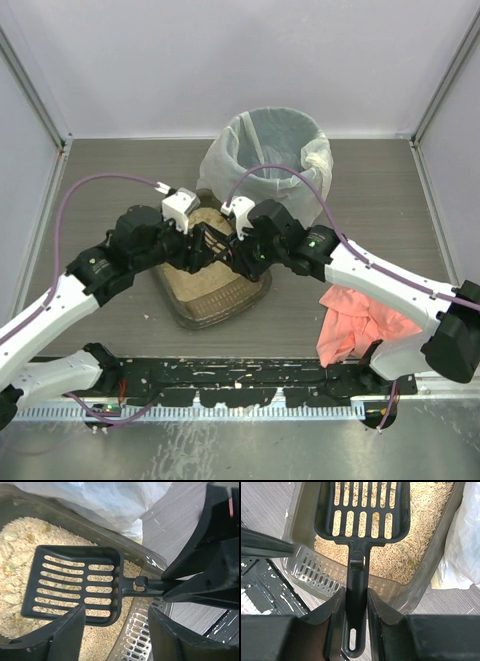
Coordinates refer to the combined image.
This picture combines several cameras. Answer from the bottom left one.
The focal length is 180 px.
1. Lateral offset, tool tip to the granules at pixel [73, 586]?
5.8cm to the left.
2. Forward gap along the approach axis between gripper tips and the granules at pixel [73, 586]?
6.9cm.
